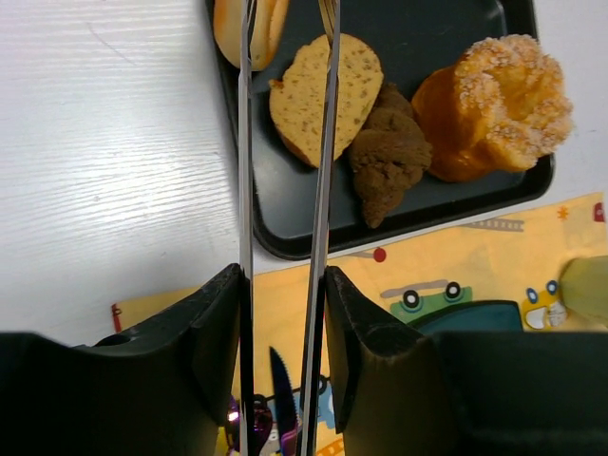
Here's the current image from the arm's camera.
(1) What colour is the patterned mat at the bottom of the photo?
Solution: The patterned mat is mainly yellow.
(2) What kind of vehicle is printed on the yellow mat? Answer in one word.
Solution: Cars
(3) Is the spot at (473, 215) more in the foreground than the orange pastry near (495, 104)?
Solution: No.
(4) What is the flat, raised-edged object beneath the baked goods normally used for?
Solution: It is normally used for holding, carrying or serving food.
